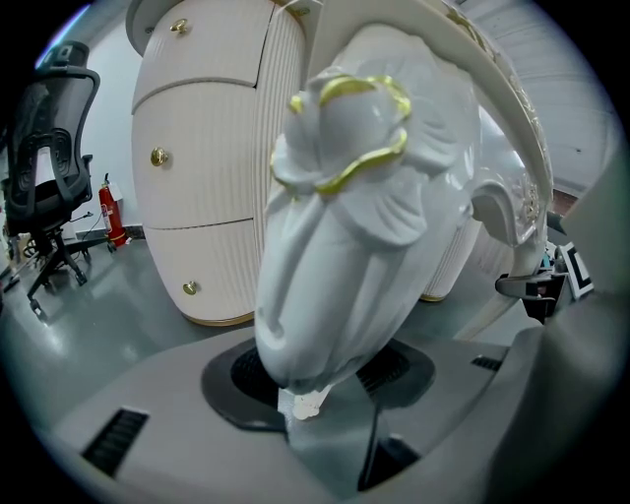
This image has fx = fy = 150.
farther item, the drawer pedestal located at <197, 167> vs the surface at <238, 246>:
surface at <238, 246>
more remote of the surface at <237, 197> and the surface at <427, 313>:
surface at <427, 313>
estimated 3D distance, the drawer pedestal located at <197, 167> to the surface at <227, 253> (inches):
5
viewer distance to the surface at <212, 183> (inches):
6
